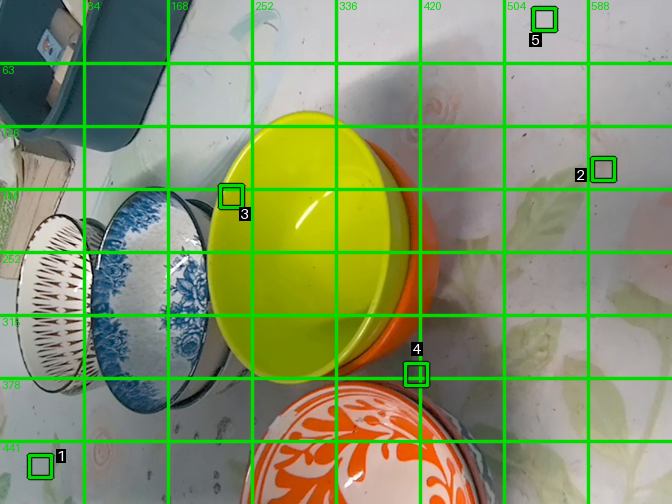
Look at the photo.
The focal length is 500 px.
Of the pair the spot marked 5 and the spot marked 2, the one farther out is the spot marked 5.
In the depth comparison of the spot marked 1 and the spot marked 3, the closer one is the spot marked 3.
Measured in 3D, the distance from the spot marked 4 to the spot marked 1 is forty-four centimetres.
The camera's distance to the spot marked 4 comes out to twenty-seven centimetres.
